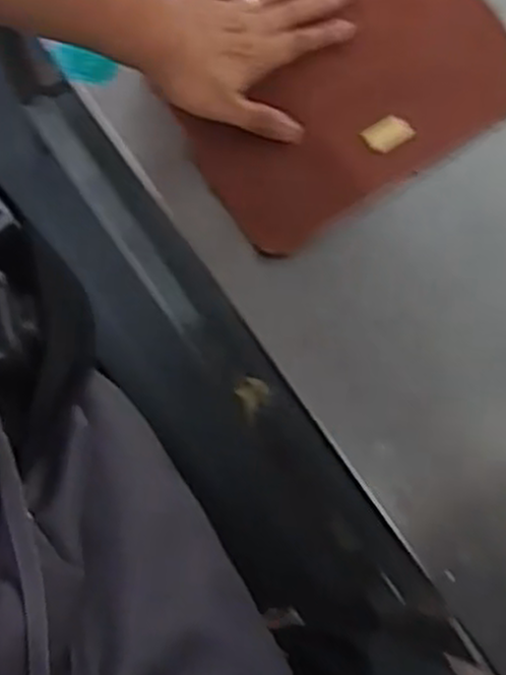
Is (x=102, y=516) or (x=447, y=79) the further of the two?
(x=447, y=79)

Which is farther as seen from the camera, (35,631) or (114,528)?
(114,528)

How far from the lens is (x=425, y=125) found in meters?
0.623

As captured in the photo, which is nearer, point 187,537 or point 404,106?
point 187,537

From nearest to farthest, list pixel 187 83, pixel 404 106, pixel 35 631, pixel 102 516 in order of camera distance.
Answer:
pixel 35 631, pixel 102 516, pixel 187 83, pixel 404 106

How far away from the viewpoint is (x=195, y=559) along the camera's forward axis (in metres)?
0.467

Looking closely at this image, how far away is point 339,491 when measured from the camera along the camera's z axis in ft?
3.056

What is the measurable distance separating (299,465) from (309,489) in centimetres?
3.0

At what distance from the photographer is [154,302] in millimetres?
1016

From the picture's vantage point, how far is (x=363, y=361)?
22.73 inches

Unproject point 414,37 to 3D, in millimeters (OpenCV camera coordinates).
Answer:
(123, -230, 643)

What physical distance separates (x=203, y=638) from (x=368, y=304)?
0.852 ft

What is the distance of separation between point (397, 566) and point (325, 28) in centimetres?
55.2

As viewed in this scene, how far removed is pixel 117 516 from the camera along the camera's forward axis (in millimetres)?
449

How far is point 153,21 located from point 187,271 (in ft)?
1.701

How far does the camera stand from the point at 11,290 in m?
0.373

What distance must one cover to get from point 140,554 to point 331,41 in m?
0.403

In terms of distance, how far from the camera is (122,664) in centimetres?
41.6

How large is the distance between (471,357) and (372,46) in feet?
0.825

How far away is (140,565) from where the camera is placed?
0.439 metres

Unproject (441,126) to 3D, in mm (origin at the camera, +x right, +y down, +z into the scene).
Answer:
(139, -157, 622)

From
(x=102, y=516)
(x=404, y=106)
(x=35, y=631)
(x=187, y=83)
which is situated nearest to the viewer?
(x=35, y=631)

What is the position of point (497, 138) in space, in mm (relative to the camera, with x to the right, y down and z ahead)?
(180, -147, 623)
